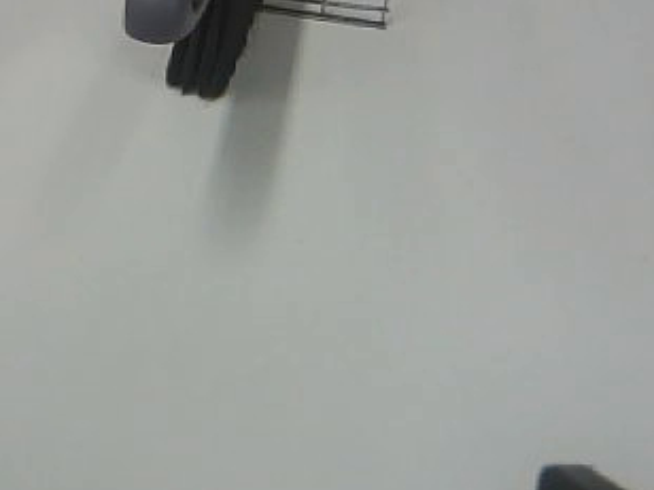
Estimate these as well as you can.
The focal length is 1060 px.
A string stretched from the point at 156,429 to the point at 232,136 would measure 19.0cm.
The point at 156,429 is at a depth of 42.7cm.
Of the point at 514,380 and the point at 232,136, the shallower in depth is the point at 514,380.
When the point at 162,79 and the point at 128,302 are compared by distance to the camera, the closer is the point at 128,302.
